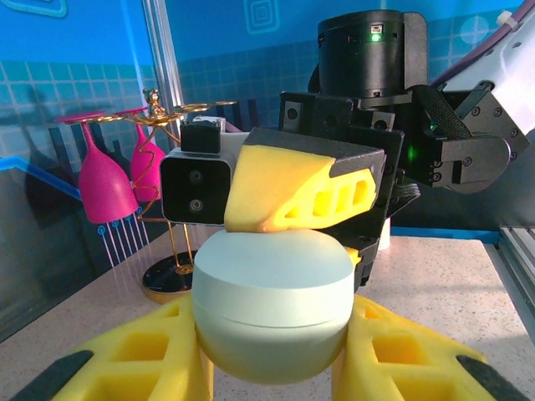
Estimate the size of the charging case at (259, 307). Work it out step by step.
Real span ≈ 3.6 cm
Opposite edges: (192, 307), (352, 307)
Span in pixels = 352 − 192 = 160 px
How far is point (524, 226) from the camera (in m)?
0.641
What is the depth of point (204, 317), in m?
0.069
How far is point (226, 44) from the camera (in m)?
0.738
